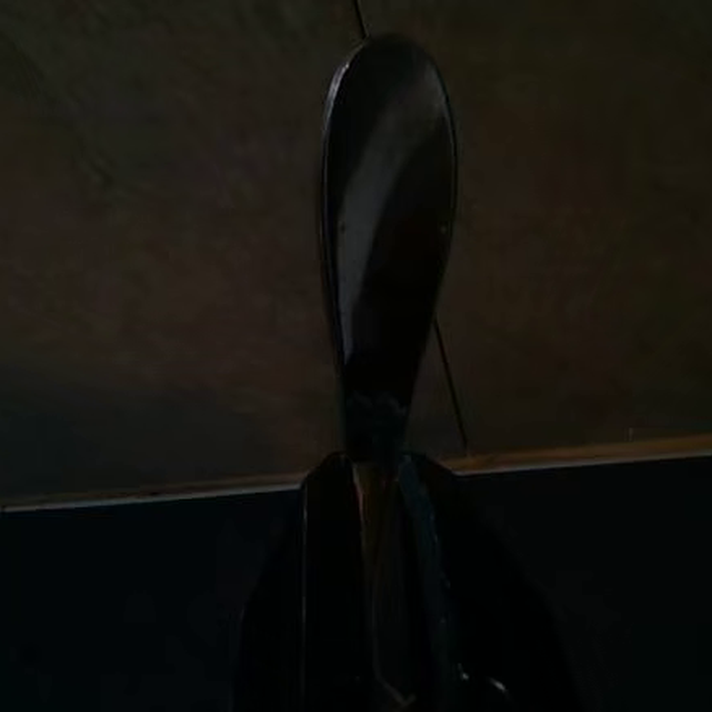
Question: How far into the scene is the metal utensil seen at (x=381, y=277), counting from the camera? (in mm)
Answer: 100 mm

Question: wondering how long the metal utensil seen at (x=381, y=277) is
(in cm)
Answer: 6.5 cm

